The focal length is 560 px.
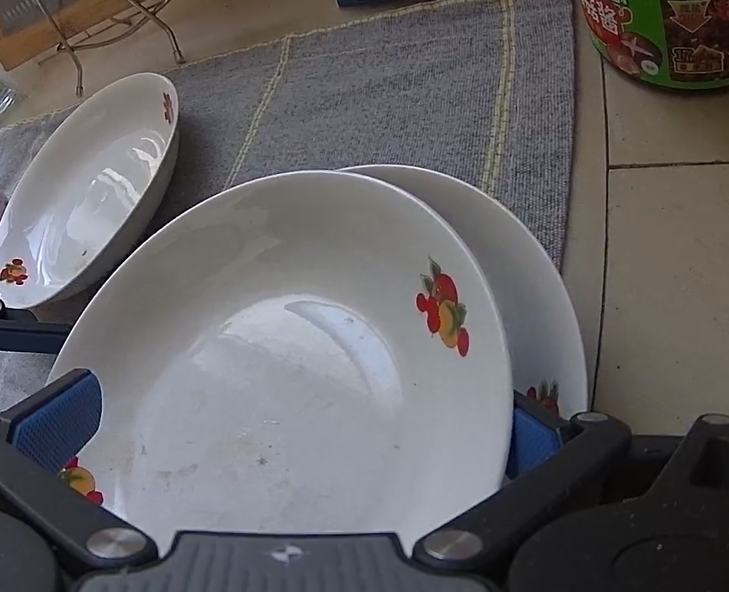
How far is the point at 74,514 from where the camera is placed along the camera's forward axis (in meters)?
0.06

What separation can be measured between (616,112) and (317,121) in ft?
0.51

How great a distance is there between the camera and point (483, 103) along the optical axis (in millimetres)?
243

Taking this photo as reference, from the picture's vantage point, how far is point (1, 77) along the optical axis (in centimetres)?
56.5

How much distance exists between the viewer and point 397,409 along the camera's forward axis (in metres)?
0.15

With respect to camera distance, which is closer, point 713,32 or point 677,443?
point 677,443

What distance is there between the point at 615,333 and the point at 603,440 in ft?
0.33

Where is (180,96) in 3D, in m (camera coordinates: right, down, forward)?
(-0.130, -0.142, 0.376)

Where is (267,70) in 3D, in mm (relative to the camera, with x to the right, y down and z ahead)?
(-59, -143, 338)

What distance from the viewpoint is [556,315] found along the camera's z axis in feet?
0.46

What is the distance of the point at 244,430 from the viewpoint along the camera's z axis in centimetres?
16.8

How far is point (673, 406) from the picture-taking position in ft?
0.52

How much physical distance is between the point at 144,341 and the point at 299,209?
72mm

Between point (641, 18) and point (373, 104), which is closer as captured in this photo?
point (641, 18)

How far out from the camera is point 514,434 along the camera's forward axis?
11.5 centimetres

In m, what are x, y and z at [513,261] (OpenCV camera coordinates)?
(0.041, -0.009, 0.154)

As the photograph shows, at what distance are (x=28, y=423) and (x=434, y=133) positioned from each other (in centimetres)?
20.7

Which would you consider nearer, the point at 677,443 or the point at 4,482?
the point at 4,482

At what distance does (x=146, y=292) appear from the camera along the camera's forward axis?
0.19 meters

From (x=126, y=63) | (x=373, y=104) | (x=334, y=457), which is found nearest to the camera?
(x=334, y=457)

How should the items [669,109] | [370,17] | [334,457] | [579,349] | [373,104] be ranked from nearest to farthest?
[579,349] → [334,457] → [669,109] → [373,104] → [370,17]

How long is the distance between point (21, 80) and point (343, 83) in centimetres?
51.9

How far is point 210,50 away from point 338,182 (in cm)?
29.3
